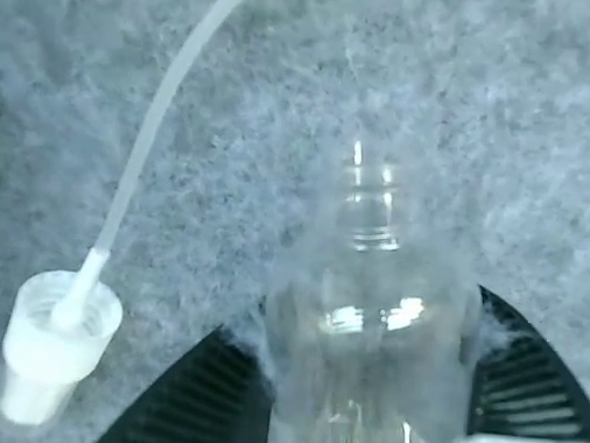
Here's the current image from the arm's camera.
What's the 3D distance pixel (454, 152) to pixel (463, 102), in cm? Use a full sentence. The segment joining pixel (454, 152) and pixel (463, 102) has a length of 1.1 centimeters.
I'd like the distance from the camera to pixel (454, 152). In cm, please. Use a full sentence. Seen from the camera, pixel (454, 152) lies at a depth of 11.7 centimeters.
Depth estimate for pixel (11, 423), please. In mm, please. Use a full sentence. From the viewpoint of this photo, pixel (11, 423) is 160 millimeters away.
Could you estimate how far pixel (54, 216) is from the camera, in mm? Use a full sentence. Measured from the camera, pixel (54, 216) is 132 millimeters away.
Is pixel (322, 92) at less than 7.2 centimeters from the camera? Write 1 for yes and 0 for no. 0
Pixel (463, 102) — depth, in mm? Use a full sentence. The camera sees pixel (463, 102) at a depth of 112 millimeters.
